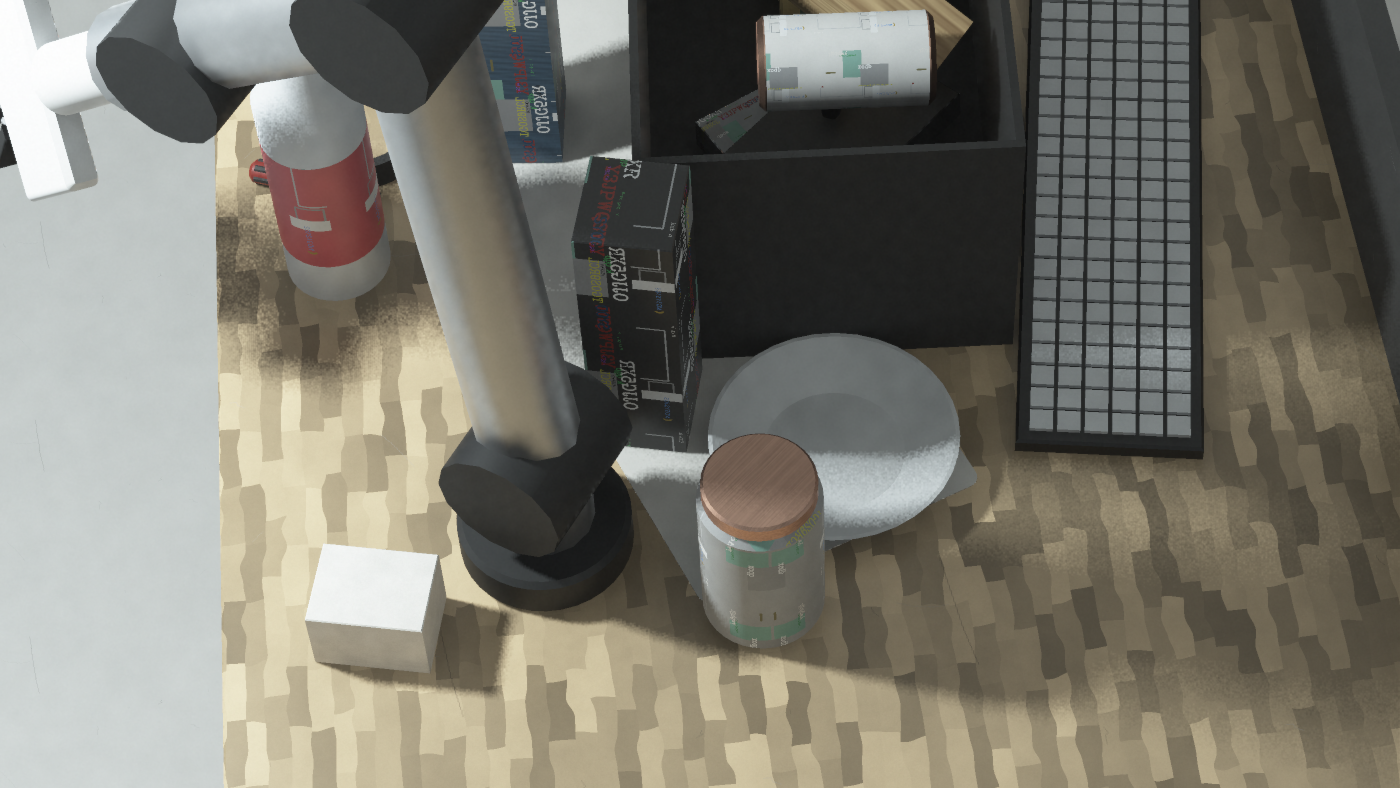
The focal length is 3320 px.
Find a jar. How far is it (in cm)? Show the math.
Location: (761, 540)
Edges: (699, 541), (823, 539)
Span in pixels = √((823 − 699)² + (541 − 539)²) = 124 px
Actual span ≈ 8.0 cm
Distance from the camera = focal length × actual span / span in pixels = 3320 × 8.0 / 124 = 214.2 cm
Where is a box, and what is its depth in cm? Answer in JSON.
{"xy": [640, 294], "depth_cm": 217.8}
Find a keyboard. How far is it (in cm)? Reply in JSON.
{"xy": [1112, 231], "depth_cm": 240.6}
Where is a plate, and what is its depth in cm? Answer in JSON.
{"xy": [849, 424], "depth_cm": 232.6}
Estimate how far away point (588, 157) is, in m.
2.481
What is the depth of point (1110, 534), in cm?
227.1
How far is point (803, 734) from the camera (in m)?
2.190
